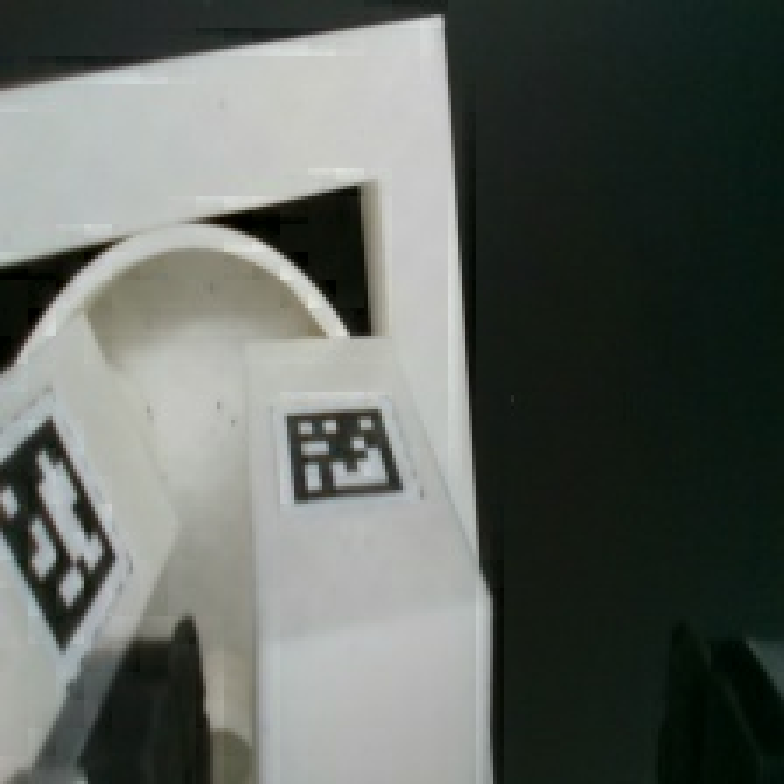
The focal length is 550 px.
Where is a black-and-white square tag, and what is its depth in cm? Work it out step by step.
Location: (337, 446)
Edges: (282, 453), (400, 445)
Span in pixels = √((400 − 282)² + (453 − 445)²) = 118 px
Actual span ≈ 2.4 cm
Depth = focal length × actual span / span in pixels = 550 × 2.4 / 118 = 11.2 cm
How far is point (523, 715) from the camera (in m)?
0.196
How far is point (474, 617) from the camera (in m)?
0.085
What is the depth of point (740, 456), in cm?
20.8
